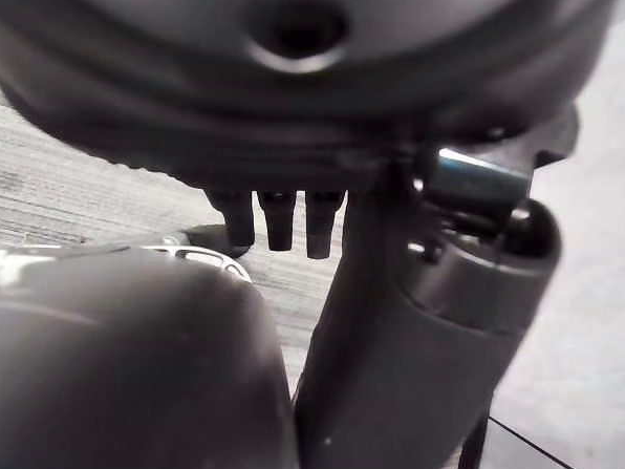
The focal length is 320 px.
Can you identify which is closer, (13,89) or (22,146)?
(13,89)

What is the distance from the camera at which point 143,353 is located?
0.063 meters

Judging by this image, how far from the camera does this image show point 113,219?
0.582 meters

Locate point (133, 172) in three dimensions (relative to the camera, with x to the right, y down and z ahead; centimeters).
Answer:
(-32.5, -11.2, 58.6)

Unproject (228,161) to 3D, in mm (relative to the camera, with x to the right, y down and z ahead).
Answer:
(-17, -15, 64)

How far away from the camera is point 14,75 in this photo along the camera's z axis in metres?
0.059

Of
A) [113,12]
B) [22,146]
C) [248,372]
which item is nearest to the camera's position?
[113,12]

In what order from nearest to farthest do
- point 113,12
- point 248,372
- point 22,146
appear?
1. point 113,12
2. point 248,372
3. point 22,146

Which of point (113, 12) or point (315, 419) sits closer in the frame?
point (113, 12)

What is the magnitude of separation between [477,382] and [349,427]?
2.9cm

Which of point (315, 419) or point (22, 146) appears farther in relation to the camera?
point (22, 146)

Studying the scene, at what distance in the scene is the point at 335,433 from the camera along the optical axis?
0.225 ft

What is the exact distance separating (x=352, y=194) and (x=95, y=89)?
0.166 feet

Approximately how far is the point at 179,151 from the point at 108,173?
0.621m

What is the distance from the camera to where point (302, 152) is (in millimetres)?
57

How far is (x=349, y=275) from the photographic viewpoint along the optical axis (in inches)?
2.71

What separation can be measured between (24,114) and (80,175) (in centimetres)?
61.2

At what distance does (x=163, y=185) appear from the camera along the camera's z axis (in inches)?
23.53

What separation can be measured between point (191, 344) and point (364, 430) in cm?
4.2

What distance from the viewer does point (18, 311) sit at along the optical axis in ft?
0.239

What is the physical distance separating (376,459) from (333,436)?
1.0 centimetres

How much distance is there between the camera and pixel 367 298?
61mm

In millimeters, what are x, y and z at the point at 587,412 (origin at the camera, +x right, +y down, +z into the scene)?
(510, 330, 562)
